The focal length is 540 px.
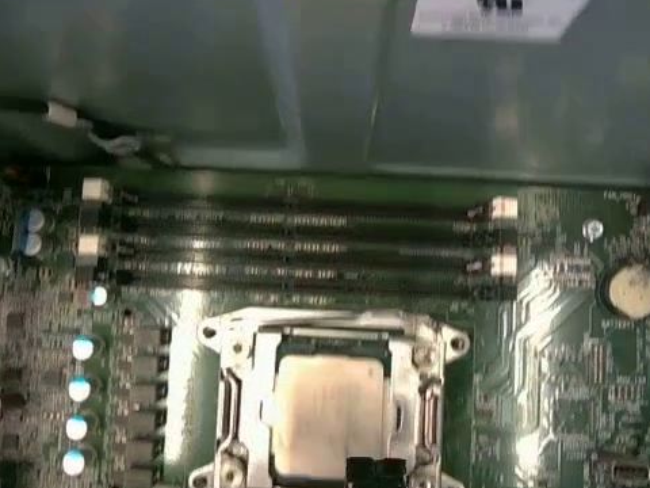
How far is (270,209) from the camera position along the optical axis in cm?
20.8

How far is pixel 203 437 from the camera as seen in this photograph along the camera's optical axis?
0.198 metres

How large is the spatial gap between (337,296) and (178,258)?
2.46 inches

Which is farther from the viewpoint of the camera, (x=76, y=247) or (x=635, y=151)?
(x=76, y=247)

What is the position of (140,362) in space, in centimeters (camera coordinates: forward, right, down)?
(19.6, -6.8, 4.3)

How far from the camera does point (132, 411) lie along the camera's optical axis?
0.196 meters

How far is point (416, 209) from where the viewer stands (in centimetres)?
20.7

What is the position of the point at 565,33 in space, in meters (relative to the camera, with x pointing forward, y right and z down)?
(0.107, 0.048, -0.042)

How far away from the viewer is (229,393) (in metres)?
0.196

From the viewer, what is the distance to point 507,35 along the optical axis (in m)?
0.109

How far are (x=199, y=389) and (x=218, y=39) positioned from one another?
130 millimetres

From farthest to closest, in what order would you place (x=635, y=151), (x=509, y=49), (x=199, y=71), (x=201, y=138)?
(x=201, y=138), (x=635, y=151), (x=199, y=71), (x=509, y=49)

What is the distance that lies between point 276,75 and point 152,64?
3.1 centimetres

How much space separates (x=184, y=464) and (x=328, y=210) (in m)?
0.109

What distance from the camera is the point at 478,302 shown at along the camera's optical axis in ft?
0.667

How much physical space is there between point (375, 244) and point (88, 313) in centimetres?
11.3

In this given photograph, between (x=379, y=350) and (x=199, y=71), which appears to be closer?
(x=199, y=71)

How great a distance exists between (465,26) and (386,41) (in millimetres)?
17

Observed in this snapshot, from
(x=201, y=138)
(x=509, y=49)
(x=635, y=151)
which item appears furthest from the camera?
(x=201, y=138)

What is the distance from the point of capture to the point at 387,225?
20.7 centimetres

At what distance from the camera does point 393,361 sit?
0.636 ft

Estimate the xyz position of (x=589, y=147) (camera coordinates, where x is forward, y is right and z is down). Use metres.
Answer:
(0.170, 0.084, -0.031)

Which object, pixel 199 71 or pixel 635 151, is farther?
pixel 635 151
